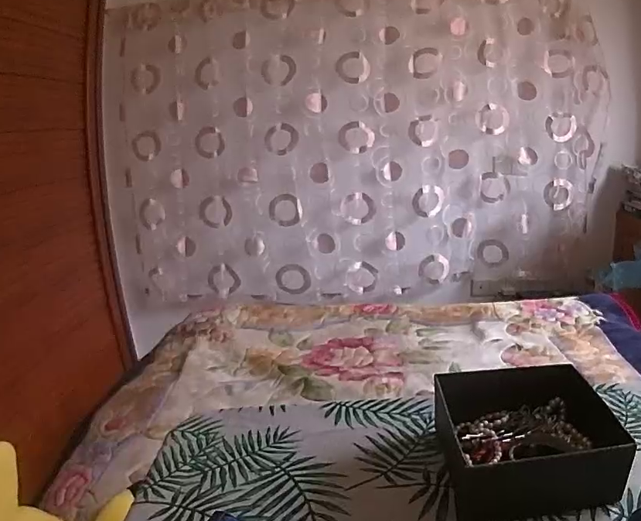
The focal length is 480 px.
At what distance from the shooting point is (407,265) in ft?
7.207

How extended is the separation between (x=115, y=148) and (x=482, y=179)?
173.6 centimetres

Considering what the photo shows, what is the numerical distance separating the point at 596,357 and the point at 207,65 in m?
1.964

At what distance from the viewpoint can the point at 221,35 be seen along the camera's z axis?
201.0 cm

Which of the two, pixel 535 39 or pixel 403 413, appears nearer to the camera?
pixel 403 413

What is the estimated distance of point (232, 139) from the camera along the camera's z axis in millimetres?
2112

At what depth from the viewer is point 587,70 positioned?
1908 millimetres

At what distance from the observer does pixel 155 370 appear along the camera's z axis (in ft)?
3.891

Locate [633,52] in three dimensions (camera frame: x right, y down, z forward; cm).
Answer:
(143.6, -116.7, 186.6)

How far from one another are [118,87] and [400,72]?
1.316 metres

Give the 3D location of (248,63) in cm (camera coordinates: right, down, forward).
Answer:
(-36.3, -90.5, 203.4)

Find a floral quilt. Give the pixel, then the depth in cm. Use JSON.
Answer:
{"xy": [359, 355], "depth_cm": 122.4}

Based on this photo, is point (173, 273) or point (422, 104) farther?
point (173, 273)

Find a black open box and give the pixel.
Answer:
(534, 445)

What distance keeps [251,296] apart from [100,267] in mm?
1088

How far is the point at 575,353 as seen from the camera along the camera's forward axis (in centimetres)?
110.3

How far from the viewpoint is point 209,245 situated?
2.222 m

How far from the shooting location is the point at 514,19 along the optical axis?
1.894m
